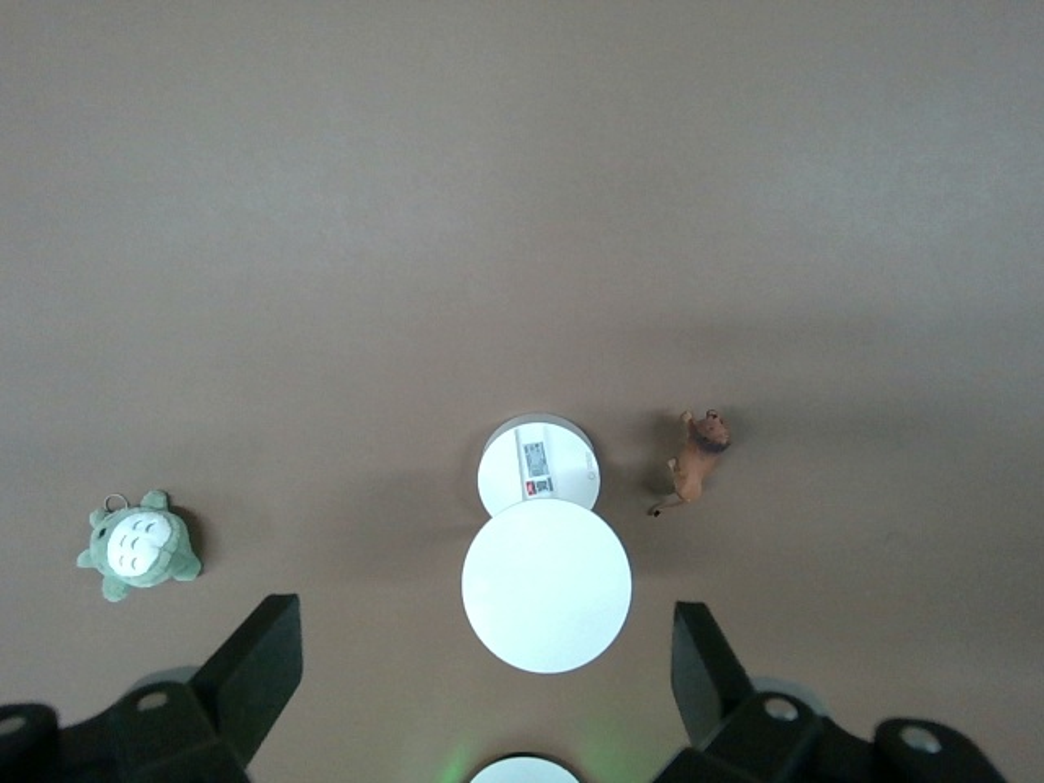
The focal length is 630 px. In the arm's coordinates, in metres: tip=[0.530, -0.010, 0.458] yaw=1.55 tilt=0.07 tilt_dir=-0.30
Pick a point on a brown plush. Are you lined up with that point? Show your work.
Brown plush: at (708, 439)
Going straight down, the gripper lands at: (525, 389)
Offset right in the image ≈ 0.164 m
Offset up in the image ≈ -0.039 m
Image right, in the arm's axes = (cos(yaw), sin(yaw)) = (cos(1.55), sin(1.55)) = (0.021, 1.000)
Image up, in the arm's axes = (-sin(yaw), cos(yaw)) = (-1.000, 0.021)
Move = offset right × image right + offset up × image up = 0.164 × (0.021, 1.000) + (-0.039) × (-1.000, 0.021) = (0.042, 0.163) m
New position = tip + move = (0.530, -0.010) + (0.042, 0.163) = (0.572, 0.153) m
Distance to move = √(0.042² + 0.163²) = 0.168 m
Lined up (within 0.02 m)? 0.168 ≥ 0.02, so no
